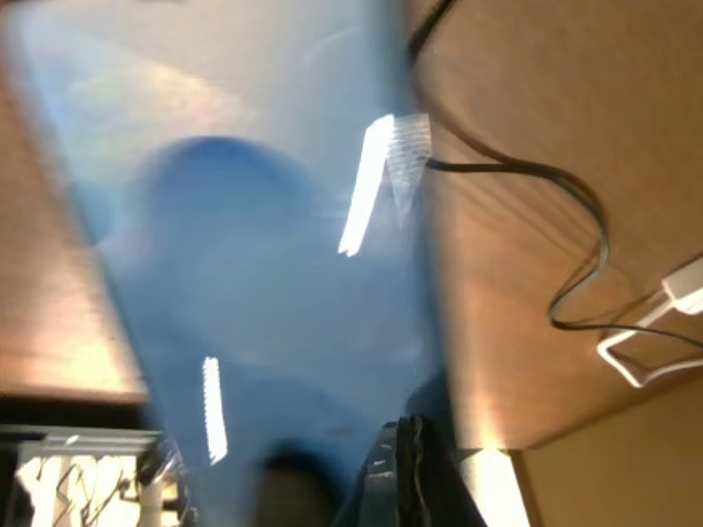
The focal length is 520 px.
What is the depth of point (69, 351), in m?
0.327
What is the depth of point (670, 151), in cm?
30.9
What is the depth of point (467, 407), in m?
0.621
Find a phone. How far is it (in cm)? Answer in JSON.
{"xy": [211, 89], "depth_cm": 20.2}
